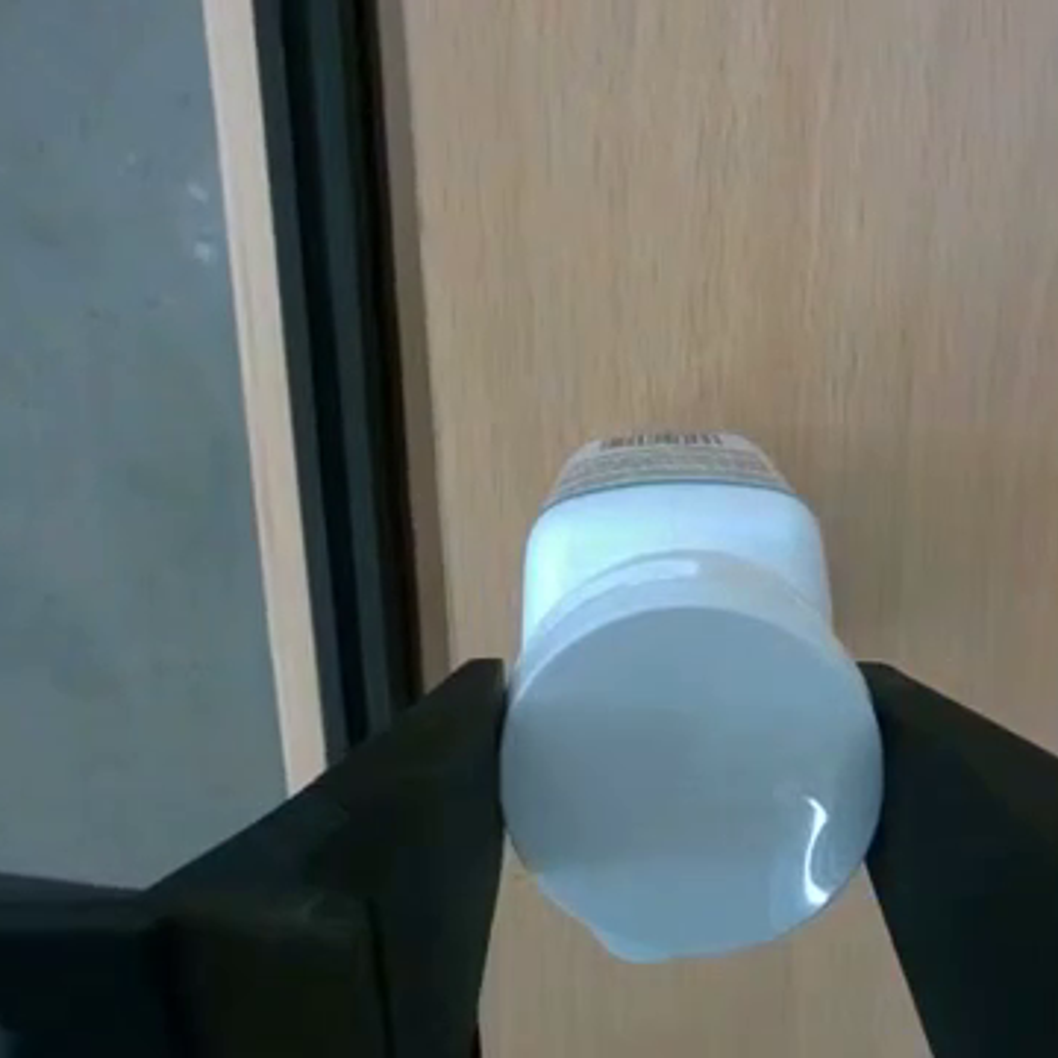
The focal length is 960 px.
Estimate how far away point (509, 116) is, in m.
0.164
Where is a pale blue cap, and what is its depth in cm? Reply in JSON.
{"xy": [680, 730], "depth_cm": 8.9}
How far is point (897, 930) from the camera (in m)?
0.090
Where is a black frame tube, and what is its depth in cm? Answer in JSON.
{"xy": [327, 351], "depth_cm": 20.5}
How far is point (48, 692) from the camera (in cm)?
121.4
